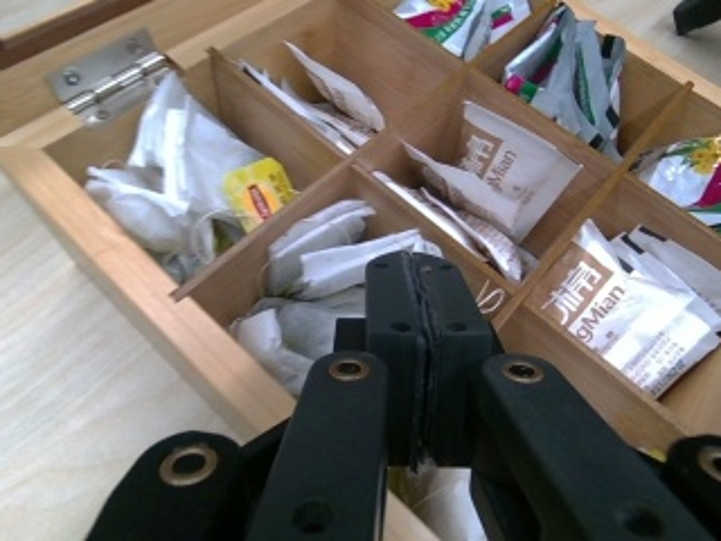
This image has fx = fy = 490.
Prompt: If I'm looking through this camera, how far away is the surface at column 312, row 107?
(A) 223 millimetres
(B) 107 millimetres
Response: A

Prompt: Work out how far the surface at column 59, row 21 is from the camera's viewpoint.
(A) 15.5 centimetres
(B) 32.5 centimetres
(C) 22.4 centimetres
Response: A

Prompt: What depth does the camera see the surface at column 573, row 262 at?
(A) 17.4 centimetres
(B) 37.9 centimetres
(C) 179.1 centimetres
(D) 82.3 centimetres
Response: A

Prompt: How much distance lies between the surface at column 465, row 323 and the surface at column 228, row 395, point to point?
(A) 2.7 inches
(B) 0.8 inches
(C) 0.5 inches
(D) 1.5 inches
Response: A

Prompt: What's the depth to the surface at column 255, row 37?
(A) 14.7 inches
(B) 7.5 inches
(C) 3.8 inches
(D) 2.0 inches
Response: B

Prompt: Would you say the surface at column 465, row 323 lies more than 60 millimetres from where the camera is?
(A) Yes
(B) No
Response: A

